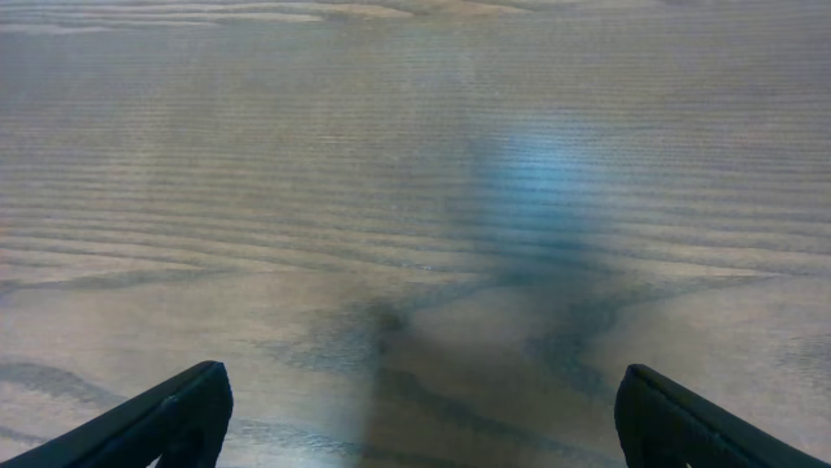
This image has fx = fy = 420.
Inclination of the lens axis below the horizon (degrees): 64°
